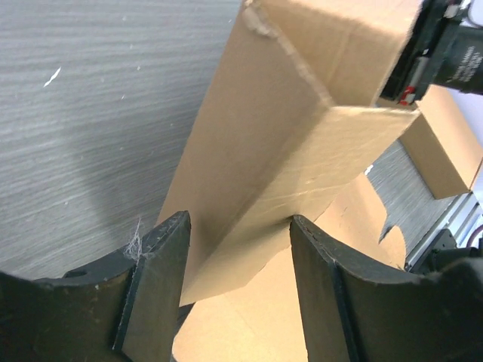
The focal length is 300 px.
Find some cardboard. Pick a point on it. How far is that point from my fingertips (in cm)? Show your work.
Where the fingertips would meet: pixel (237, 215), depth ≈ 14.9 cm
Cardboard: pixel (275, 146), depth ≈ 10.2 cm
Ahead = object depth - fingertip depth = 10.2 - 14.9 = -4.7 cm
Right of the fingertips ≈ 1.4 cm
Down from the fingertips ≈ -2.9 cm
Total distance = √(ahead² + right² + down²) = √((-4.7)² + 1.4² + (-2.9)²) = 5.7 cm
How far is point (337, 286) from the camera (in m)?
0.075
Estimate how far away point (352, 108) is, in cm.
9.1
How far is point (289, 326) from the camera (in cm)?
31.7
